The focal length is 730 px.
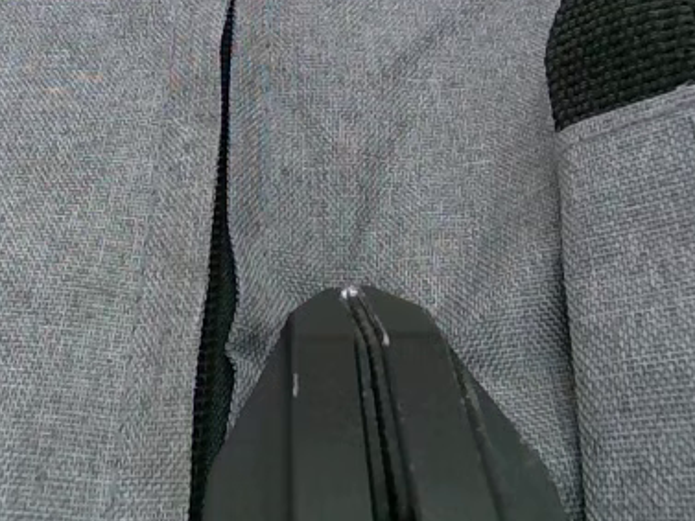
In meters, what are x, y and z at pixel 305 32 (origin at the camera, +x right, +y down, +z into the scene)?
(-0.007, -0.039, 0.124)

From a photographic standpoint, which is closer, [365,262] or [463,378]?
[463,378]

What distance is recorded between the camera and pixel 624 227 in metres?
0.09

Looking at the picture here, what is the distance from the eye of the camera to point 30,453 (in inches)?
3.17

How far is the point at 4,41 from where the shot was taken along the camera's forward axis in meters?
0.12

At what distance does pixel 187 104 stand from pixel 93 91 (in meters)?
0.01

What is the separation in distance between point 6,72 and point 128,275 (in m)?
0.05

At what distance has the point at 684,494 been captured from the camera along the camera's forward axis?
7.5 cm

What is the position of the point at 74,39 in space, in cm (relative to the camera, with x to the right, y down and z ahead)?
(-4.6, -3.8, 11.8)

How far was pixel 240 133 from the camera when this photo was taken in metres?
0.11

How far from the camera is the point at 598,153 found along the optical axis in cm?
9.5

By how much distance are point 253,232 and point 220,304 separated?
14 mm

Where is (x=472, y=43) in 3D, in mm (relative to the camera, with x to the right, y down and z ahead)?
(21, -36, 122)

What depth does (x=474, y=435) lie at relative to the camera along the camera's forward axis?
0.220ft

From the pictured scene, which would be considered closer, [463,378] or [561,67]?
[463,378]

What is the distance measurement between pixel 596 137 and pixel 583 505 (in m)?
0.05

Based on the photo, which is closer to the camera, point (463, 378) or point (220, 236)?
point (463, 378)

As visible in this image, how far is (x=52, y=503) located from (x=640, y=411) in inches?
2.55

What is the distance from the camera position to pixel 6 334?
3.47 inches

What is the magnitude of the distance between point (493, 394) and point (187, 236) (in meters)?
0.05

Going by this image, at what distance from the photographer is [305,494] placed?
61 mm
